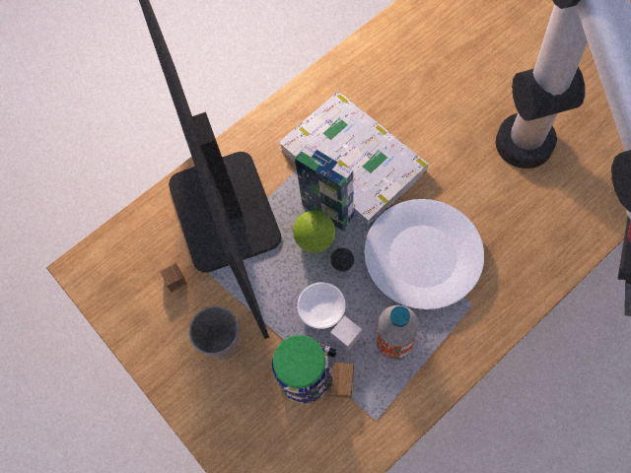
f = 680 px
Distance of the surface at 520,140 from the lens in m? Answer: 1.26
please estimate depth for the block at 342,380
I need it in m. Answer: 1.13
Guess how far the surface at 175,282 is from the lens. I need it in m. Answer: 1.21
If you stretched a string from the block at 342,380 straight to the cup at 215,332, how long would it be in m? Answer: 0.24
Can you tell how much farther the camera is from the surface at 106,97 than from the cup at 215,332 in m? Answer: 1.02
